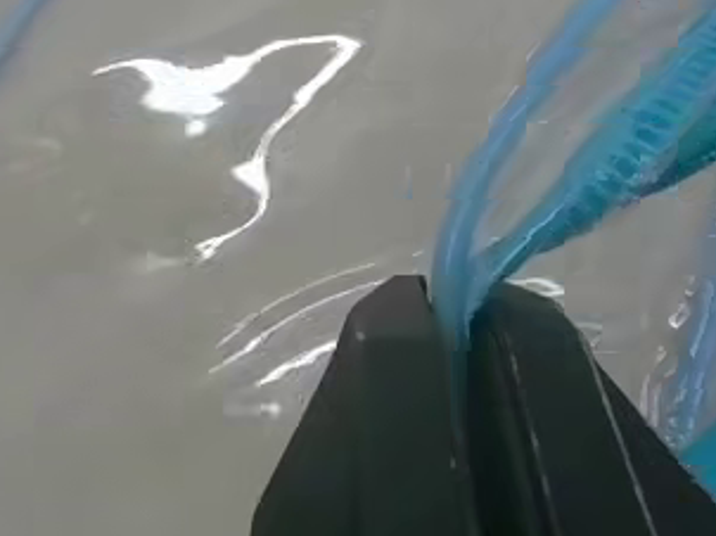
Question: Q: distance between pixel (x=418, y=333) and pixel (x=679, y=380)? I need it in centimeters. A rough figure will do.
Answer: 7

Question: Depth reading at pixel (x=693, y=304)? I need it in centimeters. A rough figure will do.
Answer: 13

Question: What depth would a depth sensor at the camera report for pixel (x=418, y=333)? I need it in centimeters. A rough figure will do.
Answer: 8

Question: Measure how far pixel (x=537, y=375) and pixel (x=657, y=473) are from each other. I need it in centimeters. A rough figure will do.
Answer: 1

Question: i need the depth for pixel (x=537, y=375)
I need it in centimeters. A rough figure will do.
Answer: 7

